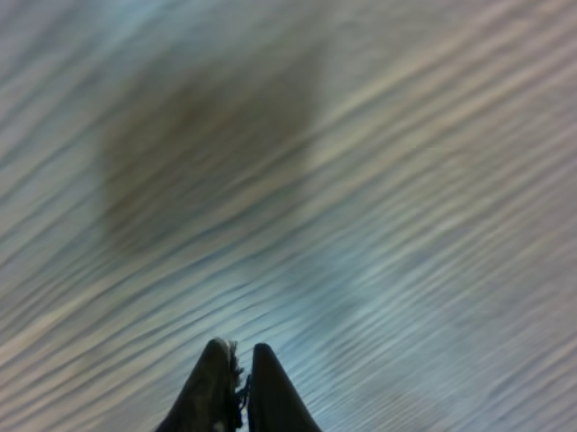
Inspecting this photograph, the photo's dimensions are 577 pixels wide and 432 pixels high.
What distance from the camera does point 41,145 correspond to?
5.38 inches

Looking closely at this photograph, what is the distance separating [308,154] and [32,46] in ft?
0.334

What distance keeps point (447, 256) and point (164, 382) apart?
13.6 cm

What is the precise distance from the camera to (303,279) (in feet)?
0.579

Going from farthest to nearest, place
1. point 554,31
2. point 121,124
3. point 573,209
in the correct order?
point 573,209 → point 554,31 → point 121,124

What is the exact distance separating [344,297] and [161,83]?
4.53 inches

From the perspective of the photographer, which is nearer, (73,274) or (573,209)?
(73,274)

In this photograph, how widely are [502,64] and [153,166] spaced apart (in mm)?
138

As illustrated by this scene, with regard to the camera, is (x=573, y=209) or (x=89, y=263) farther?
(x=573, y=209)

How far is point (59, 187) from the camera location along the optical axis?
142 millimetres

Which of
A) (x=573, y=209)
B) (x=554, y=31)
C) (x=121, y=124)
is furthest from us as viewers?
(x=573, y=209)

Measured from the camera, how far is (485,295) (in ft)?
0.657

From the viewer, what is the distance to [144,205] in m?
0.152

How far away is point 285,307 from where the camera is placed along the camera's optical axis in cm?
17.9

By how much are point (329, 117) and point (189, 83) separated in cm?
5.3

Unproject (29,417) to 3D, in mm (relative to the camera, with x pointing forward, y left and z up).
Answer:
(169, 112, -88)

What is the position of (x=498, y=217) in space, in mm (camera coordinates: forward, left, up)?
(188, -90, 0)

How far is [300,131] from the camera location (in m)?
0.156

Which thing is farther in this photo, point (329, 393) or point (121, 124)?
point (329, 393)

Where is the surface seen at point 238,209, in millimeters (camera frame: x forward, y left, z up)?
(160, 20, 3)

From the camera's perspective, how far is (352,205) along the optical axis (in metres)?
0.171

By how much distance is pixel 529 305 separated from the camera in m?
0.208

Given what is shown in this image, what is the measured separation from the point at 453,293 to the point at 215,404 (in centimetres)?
15.7
